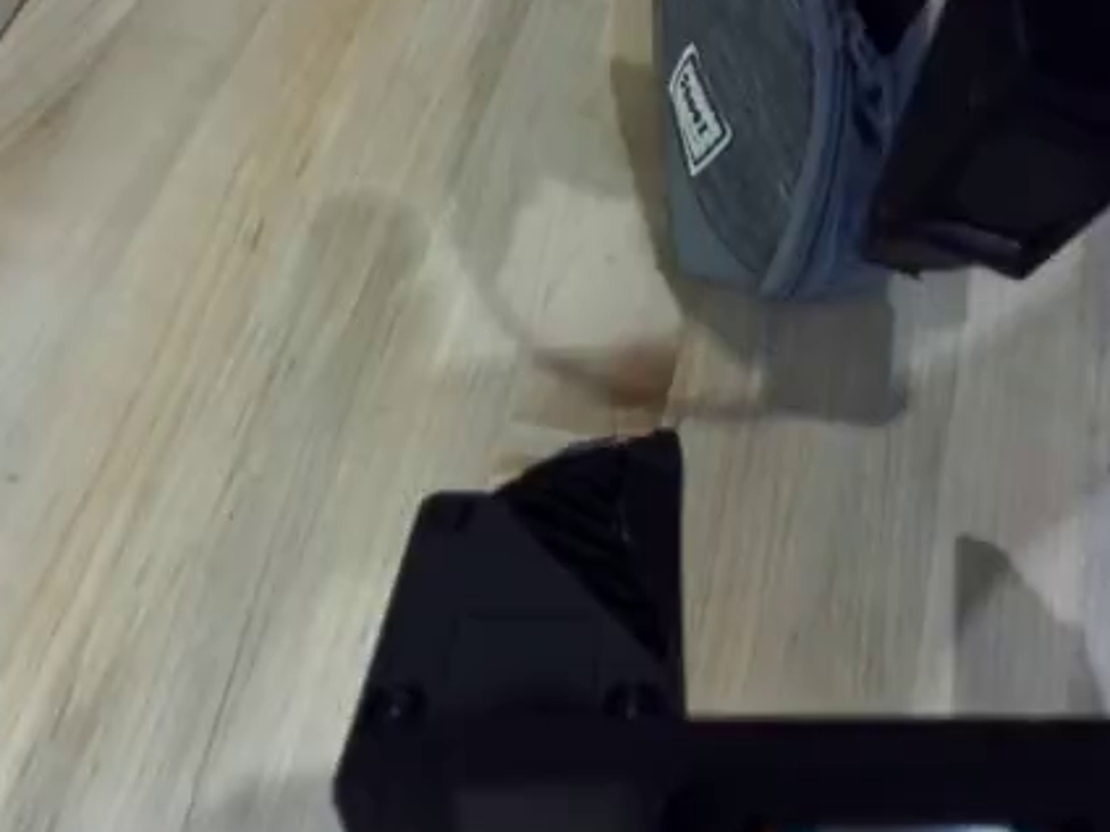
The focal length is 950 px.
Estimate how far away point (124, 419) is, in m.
0.287
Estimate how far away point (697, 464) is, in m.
0.298
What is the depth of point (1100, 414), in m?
0.318
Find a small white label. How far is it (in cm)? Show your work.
Location: (702, 126)
Endpoints: (684, 49), (713, 161)
Apparent size = sqrt((713 - 684)^2 + (161 - 49)^2) = 116 px
Physical size ≈ 3.8 cm
Distance from the camera = focal length * physical size / apparent size = 950 * 3.8 / 116 = 31.1 cm
